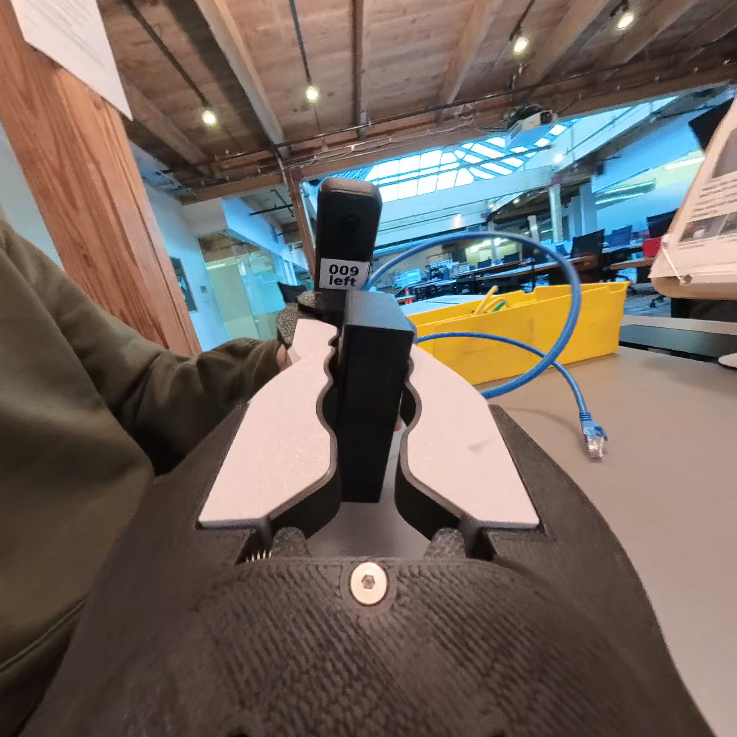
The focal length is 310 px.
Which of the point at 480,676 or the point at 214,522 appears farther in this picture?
the point at 214,522

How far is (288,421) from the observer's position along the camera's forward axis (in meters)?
0.087

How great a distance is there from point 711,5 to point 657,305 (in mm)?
3668

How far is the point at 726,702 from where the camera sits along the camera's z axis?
4.24 inches

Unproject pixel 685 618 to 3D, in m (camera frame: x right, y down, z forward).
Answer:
(0.137, 0.108, 0.133)

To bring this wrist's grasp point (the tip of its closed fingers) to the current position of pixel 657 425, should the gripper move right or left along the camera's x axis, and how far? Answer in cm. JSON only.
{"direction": "right", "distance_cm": 25.1}

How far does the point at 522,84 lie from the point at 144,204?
5.659m

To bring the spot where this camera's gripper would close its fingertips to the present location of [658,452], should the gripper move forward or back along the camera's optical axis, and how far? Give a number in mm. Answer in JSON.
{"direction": "forward", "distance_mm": 91}

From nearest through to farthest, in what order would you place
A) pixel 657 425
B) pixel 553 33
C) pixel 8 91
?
pixel 657 425 → pixel 8 91 → pixel 553 33

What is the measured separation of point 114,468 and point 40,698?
0.150 metres

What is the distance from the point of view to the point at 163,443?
0.366 meters

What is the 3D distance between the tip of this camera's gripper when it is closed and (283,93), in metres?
4.988

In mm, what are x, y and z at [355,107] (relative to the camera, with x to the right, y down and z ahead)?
(-181, -3564, 4225)

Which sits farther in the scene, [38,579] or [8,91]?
[8,91]

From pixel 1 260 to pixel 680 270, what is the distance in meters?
0.672

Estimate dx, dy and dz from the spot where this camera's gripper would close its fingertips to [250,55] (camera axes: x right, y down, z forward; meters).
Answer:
(-1.189, -3.158, 2.979)

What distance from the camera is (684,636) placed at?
12.7cm

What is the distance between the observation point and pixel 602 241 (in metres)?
3.370

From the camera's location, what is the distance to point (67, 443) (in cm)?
25.4

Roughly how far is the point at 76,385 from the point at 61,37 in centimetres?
93.1

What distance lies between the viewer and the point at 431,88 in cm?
414.0

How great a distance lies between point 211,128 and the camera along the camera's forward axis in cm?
400.1

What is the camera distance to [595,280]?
3338 mm

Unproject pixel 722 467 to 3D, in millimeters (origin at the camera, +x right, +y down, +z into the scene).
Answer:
(239, 67, 209)

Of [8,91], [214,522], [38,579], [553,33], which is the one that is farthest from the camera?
[553,33]

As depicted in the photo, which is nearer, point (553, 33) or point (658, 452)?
point (658, 452)

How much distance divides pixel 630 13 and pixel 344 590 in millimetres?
6209
